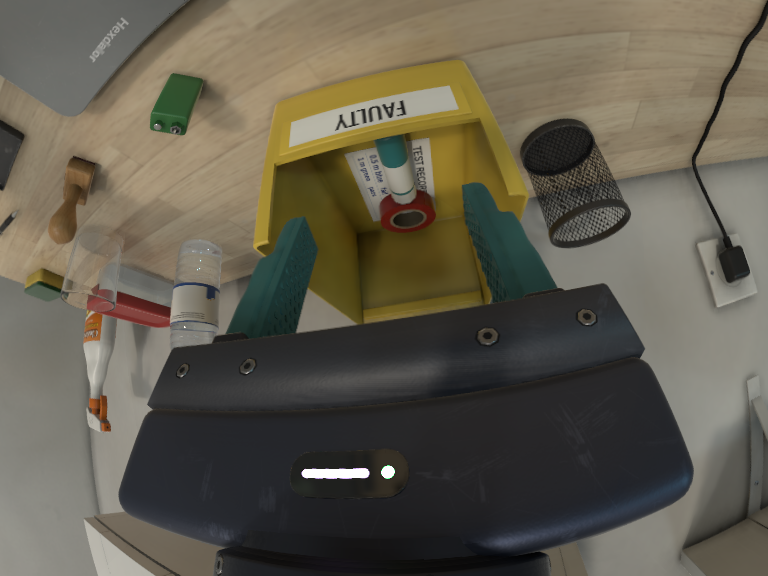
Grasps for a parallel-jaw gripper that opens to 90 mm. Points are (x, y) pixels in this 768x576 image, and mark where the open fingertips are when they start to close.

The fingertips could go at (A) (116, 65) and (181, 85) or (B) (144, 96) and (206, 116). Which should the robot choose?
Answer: B

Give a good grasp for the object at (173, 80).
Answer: [[138, 89], [220, 107]]

